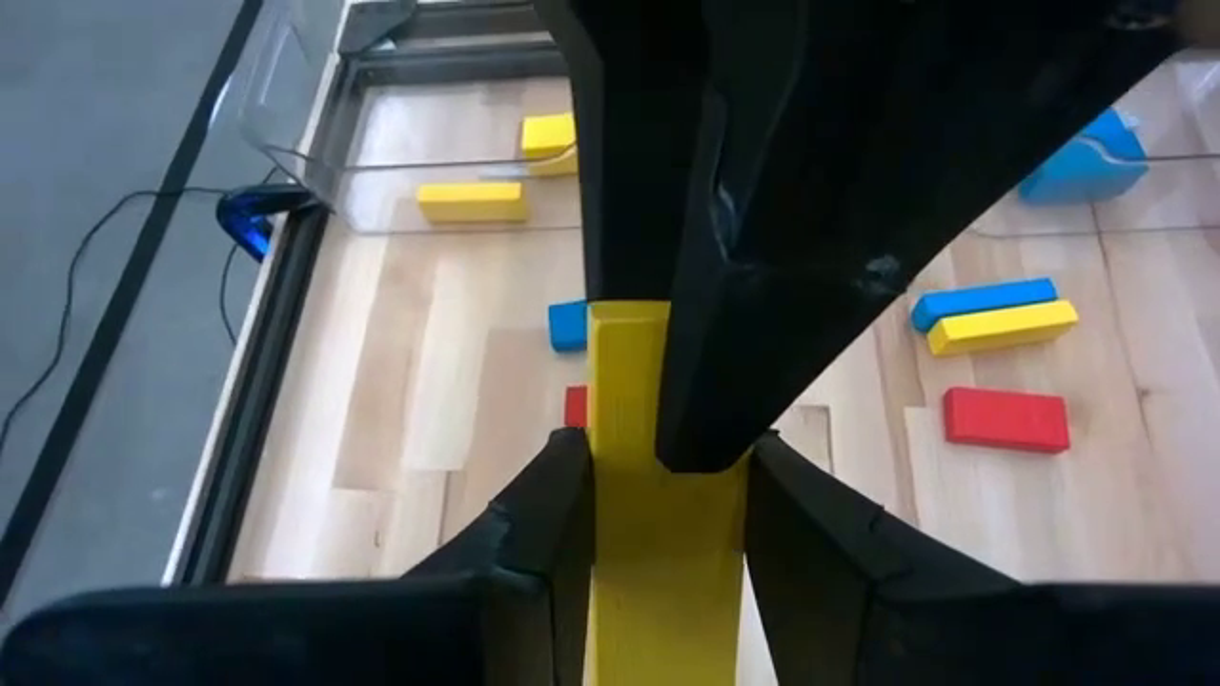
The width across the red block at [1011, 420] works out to 3.1 centimetres.
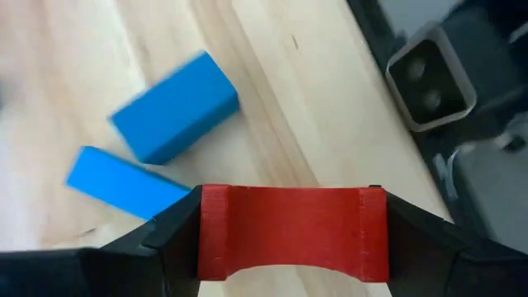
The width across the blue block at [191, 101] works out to 3.5 centimetres.
